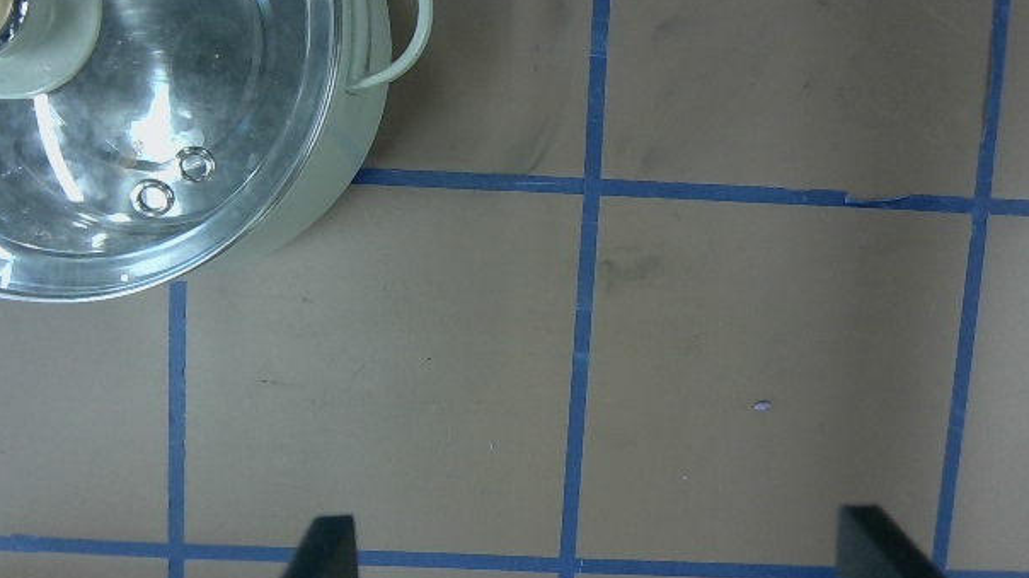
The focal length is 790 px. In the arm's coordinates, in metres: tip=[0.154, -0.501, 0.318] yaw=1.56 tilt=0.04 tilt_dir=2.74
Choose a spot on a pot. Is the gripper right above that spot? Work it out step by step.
Pot: at (189, 69)
Going straight down, the gripper lands at: (545, 303)
Offset right in the image: about -0.161 m
Offset up in the image: about 0.124 m
Image right, in the arm's axes = (cos(yaw), sin(yaw)) = (cos(1.56), sin(1.56)) = (0.011, 1.000)
Image up, in the arm's axes = (-sin(yaw), cos(yaw)) = (-1.000, 0.011)
Move = offset right * image right + offset up * image up = -0.161 * (0.011, 1.000) + 0.124 * (-1.000, 0.011) = (-0.126, -0.160) m
Target = tip + move = (0.154, -0.501) + (-0.126, -0.160) = (0.028, -0.661) m
Length of the move = sqrt((-0.126)^2 + (-0.160)^2) = 0.204 m
Lined up (within 0.02 m)? 0.204 >= 0.02, so no
